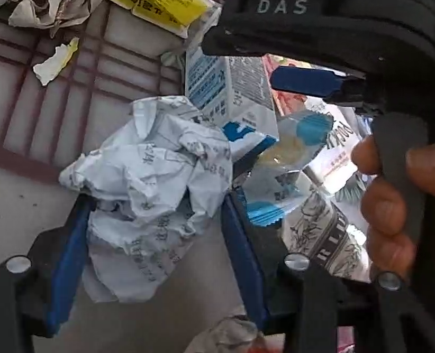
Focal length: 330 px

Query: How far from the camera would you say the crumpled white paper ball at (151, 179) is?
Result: 10.2 cm.
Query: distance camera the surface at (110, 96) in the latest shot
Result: 19.6 cm.
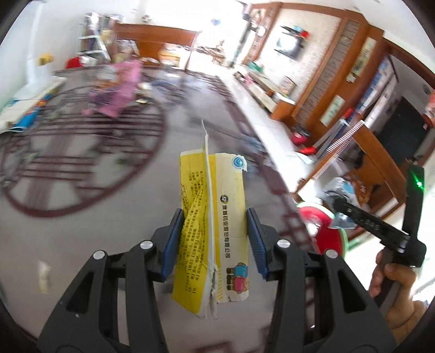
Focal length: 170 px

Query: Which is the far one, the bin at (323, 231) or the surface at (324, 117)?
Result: The surface at (324, 117).
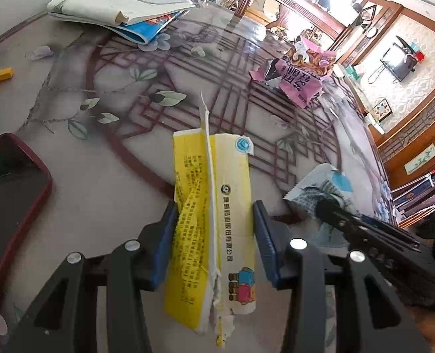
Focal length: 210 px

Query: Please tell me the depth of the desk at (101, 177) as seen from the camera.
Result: 14.5 cm.
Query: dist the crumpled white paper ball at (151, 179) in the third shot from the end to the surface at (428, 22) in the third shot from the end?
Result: 9.8 cm.
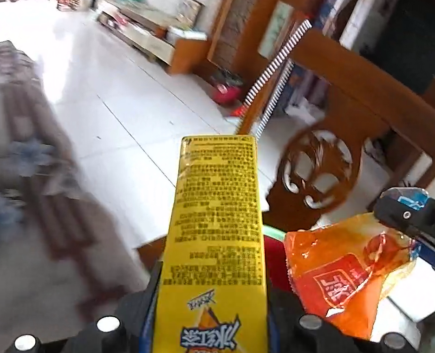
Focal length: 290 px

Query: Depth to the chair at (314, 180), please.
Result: 56.7 cm.
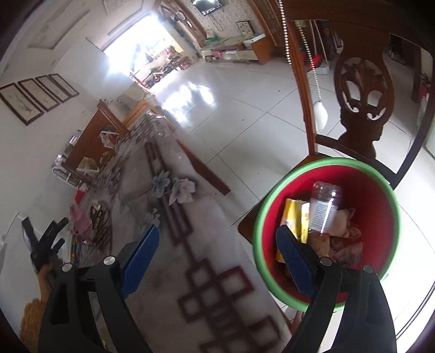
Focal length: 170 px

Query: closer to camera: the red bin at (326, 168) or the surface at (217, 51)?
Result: The red bin at (326, 168).
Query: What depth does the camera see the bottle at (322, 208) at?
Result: 24.6 cm.
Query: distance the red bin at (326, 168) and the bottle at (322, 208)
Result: 7.2 cm.
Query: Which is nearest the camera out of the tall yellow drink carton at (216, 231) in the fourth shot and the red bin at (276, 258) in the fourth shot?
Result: The tall yellow drink carton.
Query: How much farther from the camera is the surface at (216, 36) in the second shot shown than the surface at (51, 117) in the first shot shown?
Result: 370.0 cm.
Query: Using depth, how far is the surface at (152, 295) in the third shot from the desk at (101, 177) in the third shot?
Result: 9.7 cm.
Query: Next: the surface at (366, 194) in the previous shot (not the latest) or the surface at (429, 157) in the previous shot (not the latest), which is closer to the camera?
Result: The surface at (429, 157) in the previous shot (not the latest).
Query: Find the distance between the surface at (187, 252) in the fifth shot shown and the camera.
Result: 21.2 cm.
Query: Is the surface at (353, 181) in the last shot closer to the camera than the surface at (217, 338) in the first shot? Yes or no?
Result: No.
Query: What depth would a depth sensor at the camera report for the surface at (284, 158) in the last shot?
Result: 108.9 cm.
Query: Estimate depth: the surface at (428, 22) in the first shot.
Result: 7.2 cm.
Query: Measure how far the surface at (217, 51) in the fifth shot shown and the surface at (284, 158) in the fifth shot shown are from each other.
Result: 271.0 cm.
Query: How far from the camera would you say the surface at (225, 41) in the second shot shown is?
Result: 394.5 cm.
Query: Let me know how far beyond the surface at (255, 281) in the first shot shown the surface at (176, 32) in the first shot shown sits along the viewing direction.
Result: 17.6 cm.
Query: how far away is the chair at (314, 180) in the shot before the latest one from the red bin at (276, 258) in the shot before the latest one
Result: 22.9 cm.
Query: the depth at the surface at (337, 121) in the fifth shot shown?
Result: 96.2 cm.
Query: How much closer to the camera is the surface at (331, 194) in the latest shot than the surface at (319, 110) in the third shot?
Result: 12.7 cm.
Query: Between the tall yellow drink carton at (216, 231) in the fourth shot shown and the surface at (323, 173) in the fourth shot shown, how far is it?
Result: 49.9 cm.
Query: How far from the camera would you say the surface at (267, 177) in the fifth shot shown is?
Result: 109.0 cm.
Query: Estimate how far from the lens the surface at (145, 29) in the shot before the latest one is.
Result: 261.9 cm.
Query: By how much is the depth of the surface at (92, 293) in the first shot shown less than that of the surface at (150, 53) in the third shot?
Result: 12.2 cm.
